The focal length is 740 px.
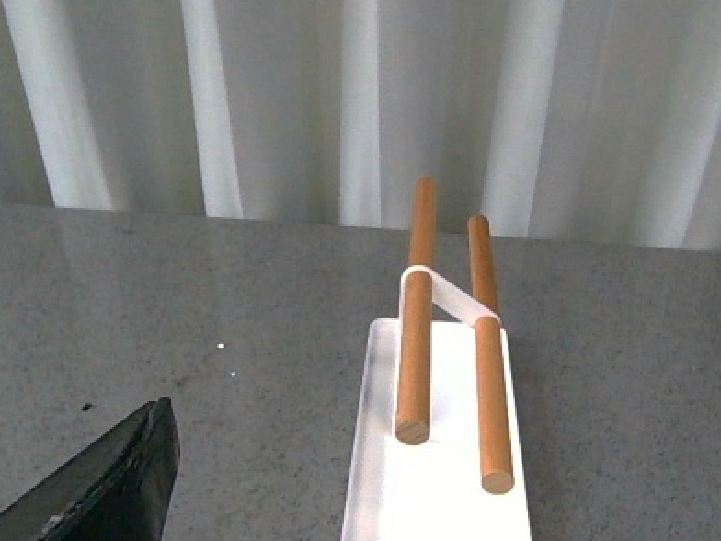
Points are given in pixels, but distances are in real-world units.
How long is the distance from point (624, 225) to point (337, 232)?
0.292 m

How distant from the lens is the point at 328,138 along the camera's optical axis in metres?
0.726

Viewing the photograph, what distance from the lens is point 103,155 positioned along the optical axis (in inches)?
28.82

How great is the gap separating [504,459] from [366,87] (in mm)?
422

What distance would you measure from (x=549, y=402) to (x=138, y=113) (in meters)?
0.484

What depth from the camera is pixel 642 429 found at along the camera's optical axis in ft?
1.640

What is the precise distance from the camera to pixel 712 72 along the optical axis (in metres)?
0.622

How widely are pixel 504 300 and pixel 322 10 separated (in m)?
0.302

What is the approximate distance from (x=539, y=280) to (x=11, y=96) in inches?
21.53

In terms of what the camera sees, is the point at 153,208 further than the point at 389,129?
Yes

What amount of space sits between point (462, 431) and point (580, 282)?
0.241 m

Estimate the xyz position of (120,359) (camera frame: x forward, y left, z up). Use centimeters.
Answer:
(55.9, 17.9, -6.7)

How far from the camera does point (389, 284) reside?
2.160ft

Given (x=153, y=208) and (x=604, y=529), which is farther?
(x=153, y=208)

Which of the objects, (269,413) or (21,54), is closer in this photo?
(269,413)

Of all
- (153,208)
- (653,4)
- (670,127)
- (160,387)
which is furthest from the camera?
(153,208)

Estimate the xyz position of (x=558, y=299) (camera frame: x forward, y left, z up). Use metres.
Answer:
(0.644, -0.176, -0.025)

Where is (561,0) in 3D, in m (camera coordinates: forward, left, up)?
(0.589, -0.164, 0.219)

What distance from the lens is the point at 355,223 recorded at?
75.4cm

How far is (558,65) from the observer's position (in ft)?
2.035

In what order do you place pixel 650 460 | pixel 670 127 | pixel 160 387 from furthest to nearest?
pixel 670 127
pixel 160 387
pixel 650 460

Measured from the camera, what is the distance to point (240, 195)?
0.726 meters

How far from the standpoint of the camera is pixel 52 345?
57.5 centimetres
